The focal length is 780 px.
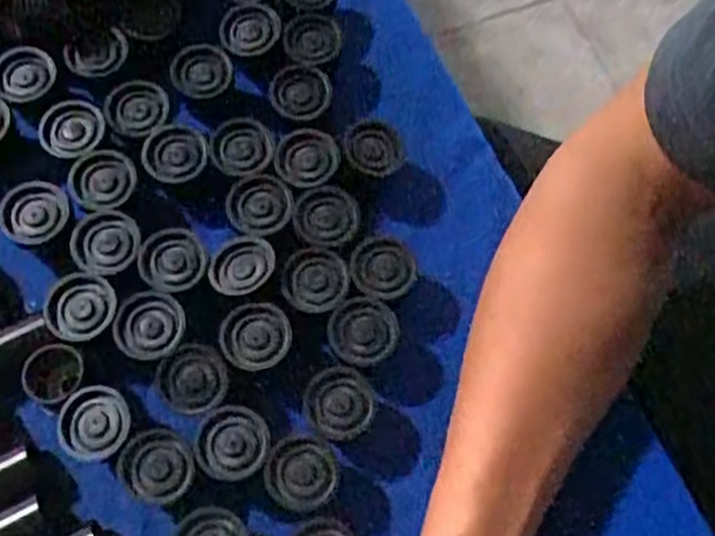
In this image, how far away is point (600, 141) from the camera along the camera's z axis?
0.392 m

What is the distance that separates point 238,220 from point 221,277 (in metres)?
0.034

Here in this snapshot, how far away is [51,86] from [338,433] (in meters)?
0.240

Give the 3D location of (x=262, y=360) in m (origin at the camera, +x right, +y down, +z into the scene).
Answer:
(-0.047, 0.046, 0.387)

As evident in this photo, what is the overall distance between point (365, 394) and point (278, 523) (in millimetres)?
73

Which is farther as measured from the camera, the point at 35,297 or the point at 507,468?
the point at 35,297

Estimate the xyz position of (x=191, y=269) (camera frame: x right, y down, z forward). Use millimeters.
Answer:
(-85, 1, 400)

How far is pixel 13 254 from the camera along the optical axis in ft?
1.333

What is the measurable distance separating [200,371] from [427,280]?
0.124 meters

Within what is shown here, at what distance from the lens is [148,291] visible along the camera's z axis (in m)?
0.393

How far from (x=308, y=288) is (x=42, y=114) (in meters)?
0.179

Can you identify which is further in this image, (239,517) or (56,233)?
(56,233)

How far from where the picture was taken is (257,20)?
0.446 metres

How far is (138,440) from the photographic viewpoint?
368mm

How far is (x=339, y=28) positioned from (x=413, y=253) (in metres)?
0.151

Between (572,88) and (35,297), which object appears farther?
(572,88)

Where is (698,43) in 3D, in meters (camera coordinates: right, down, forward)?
(0.146, -0.096, 0.332)

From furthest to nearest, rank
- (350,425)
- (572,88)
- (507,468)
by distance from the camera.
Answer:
(572,88)
(350,425)
(507,468)

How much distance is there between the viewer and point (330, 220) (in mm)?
414

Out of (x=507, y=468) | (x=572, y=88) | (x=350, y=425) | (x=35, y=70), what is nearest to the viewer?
(x=507, y=468)

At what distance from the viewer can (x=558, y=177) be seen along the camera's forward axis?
39.7 cm

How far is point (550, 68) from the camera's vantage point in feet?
4.350

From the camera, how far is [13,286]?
1.362 feet
